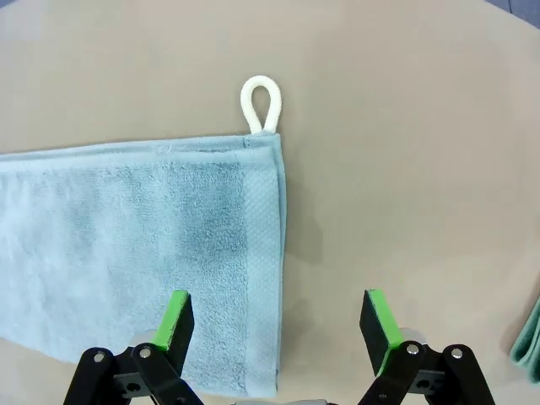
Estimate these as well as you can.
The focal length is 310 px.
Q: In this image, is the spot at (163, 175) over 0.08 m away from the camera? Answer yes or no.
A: yes
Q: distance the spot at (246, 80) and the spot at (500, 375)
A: 0.337 m
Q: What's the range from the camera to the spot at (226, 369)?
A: 0.198 m
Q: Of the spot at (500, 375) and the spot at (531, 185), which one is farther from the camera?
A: the spot at (500, 375)
